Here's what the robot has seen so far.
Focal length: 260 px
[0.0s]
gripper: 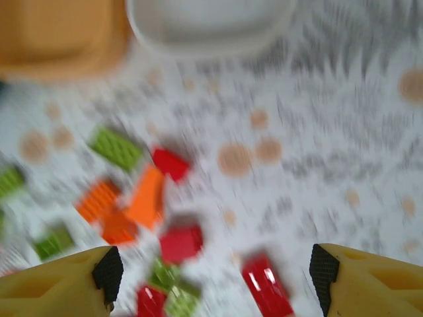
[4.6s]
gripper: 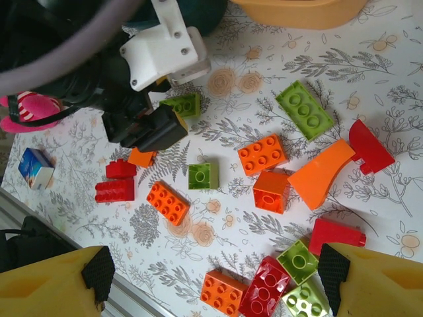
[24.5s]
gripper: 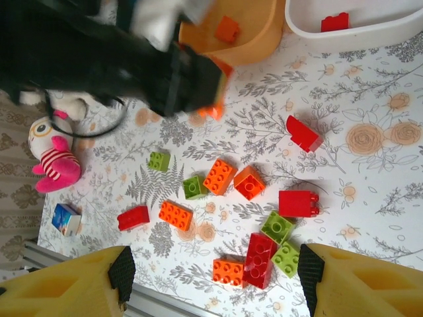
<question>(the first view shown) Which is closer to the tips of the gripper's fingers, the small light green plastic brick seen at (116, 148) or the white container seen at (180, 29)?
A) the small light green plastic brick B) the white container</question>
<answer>A</answer>
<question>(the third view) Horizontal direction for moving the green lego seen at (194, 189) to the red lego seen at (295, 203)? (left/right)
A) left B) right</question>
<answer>B</answer>
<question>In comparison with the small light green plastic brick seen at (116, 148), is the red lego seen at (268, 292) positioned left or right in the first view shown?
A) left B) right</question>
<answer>B</answer>
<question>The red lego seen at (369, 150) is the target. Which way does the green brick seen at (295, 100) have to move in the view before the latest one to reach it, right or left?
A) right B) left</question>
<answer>A</answer>
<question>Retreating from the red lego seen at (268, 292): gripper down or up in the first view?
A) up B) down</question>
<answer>A</answer>
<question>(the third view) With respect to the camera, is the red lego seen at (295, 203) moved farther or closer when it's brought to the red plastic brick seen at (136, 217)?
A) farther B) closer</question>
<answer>A</answer>
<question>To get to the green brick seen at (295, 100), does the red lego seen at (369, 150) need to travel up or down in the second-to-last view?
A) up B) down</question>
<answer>A</answer>
